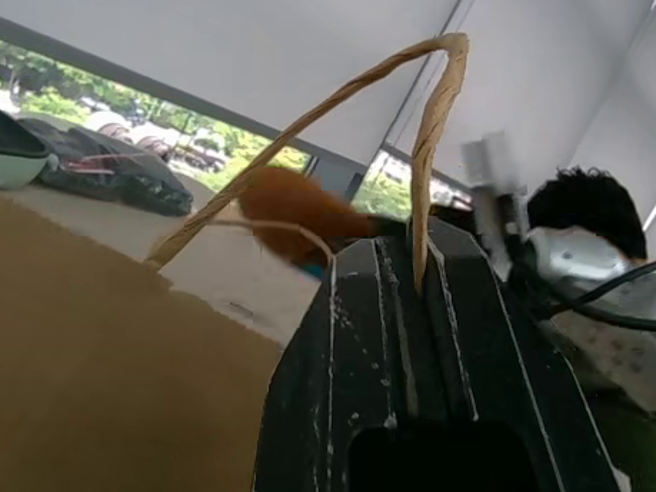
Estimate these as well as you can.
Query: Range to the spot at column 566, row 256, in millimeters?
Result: The camera is 316 millimeters from the spot at column 566, row 256.
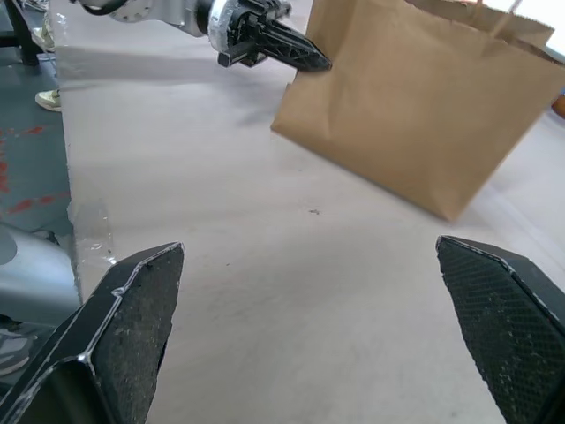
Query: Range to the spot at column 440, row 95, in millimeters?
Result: The camera is 276 millimeters from the spot at column 440, row 95.
